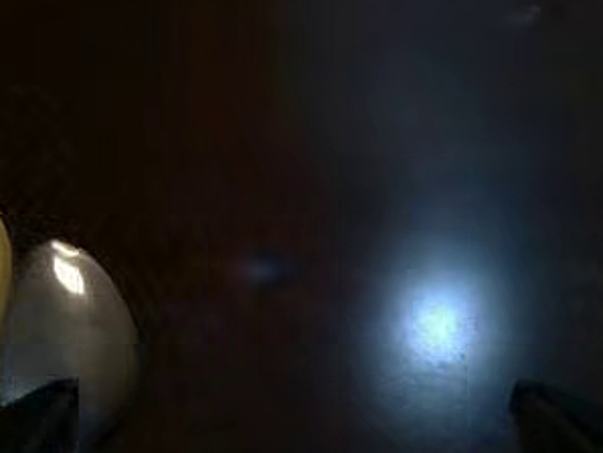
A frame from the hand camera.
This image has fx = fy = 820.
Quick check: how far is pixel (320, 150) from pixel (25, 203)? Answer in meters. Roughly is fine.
0.13

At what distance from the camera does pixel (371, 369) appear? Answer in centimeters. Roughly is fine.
25

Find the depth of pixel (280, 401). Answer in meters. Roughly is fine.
0.24

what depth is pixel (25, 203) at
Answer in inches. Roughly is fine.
13

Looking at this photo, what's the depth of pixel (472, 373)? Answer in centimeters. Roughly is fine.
25

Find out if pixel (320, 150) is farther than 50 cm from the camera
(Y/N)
N

